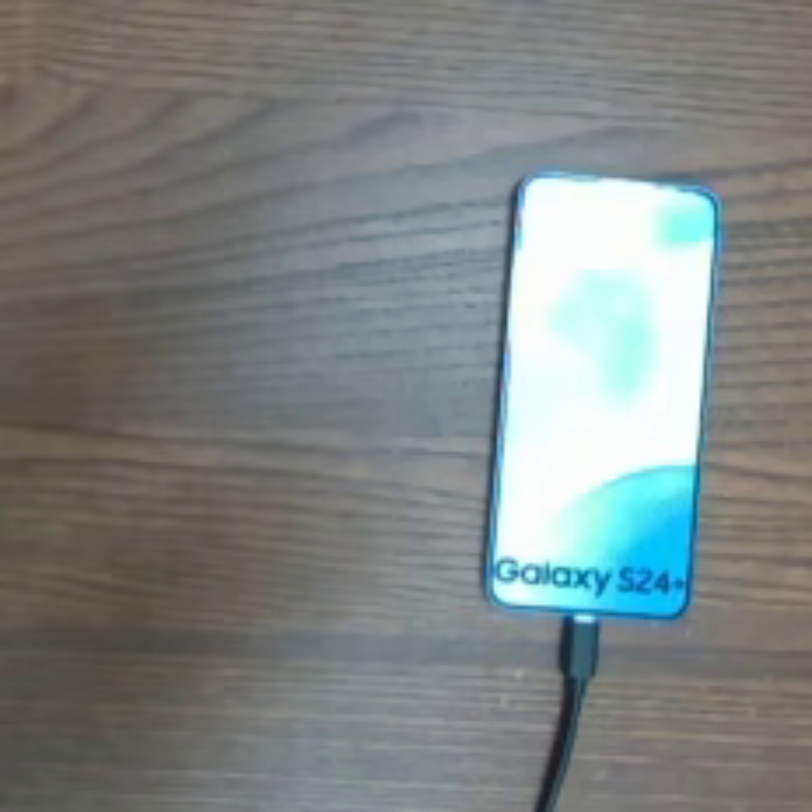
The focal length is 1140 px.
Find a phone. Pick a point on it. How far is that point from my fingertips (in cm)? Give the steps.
Where the fingertips would meet: pixel (327, 744), depth ≈ 9.5 cm
Phone: pixel (610, 264), depth ≈ 41.3 cm
Forward = object depth − fingertip depth = 41.3 − 9.5 = 31.8 cm
Right of the fingertips ≈ 9.9 cm
Down from the fingertips ≈ -6.2 cm
Straight-line distance = √(forward² + right² + down²) = √(31.8² + 9.9² + (-6.2)²) = 33.9 cm
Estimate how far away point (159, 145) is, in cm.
41.1
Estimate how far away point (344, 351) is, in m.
0.414
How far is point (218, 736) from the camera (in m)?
0.407
